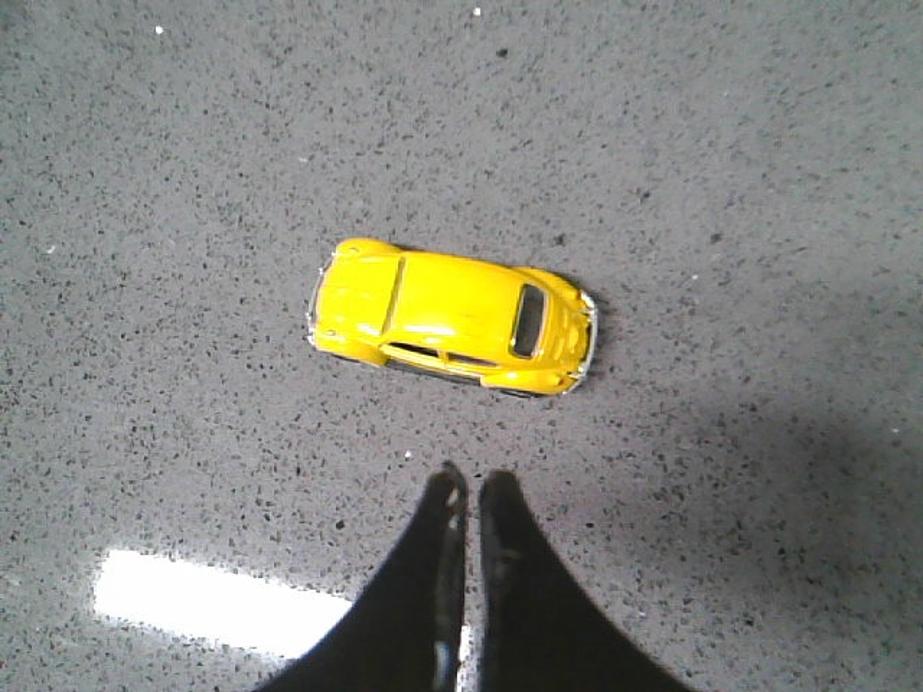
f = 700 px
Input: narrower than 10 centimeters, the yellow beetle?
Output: yes
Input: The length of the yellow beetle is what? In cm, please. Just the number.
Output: 10.9
